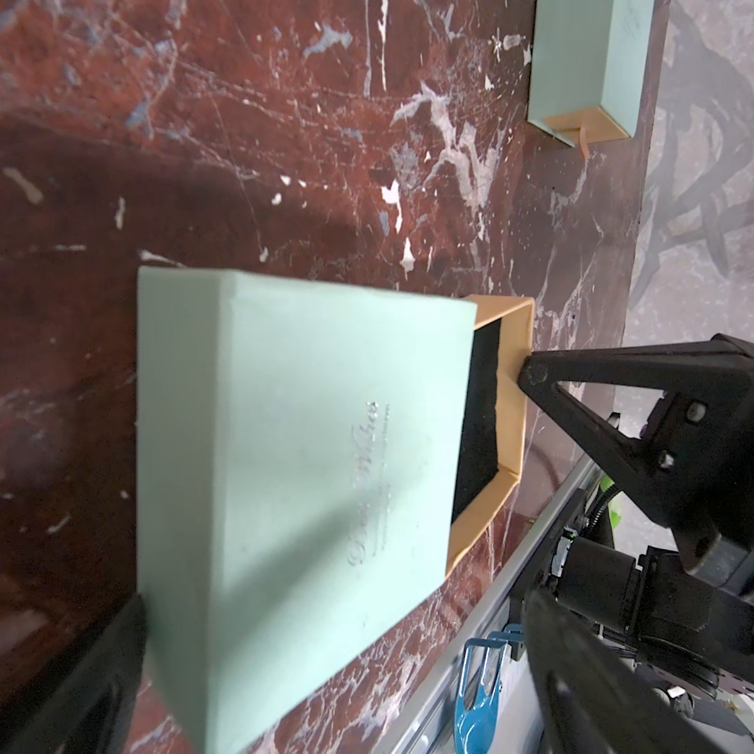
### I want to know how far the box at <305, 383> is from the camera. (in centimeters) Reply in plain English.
The camera is separated from the box at <305, 383> by 8.4 centimetres.

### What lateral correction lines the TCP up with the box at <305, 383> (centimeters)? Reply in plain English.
The side-to-side move that centers the gripper on the box at <305, 383> is 0.6 centimetres to the left.

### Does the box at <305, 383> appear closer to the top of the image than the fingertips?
Yes.

